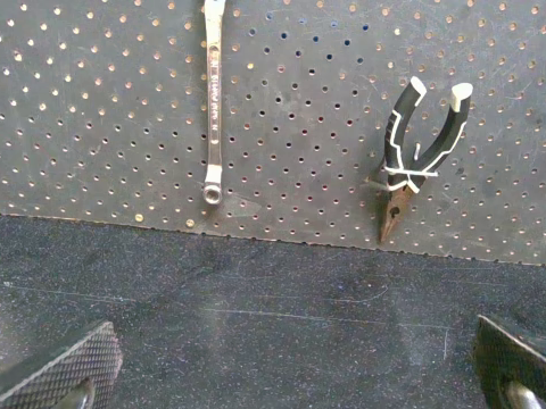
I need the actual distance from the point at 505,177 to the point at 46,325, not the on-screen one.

16.0 inches

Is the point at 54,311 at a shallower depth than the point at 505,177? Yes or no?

yes

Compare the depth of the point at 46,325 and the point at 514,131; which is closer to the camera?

the point at 46,325

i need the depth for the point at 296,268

13.6 inches

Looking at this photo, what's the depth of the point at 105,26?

11.7 inches

